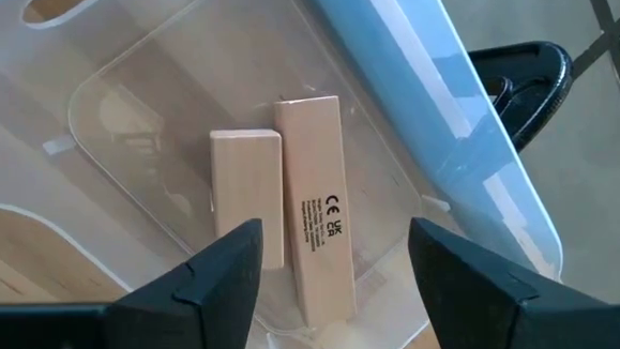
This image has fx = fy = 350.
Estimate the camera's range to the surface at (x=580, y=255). 1523 mm.
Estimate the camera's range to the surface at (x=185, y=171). 178 mm.
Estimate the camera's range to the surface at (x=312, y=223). 176 mm.
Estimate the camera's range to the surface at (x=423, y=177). 209 mm.
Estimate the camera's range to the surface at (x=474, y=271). 72 mm.
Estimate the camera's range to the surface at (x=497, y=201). 164 mm.
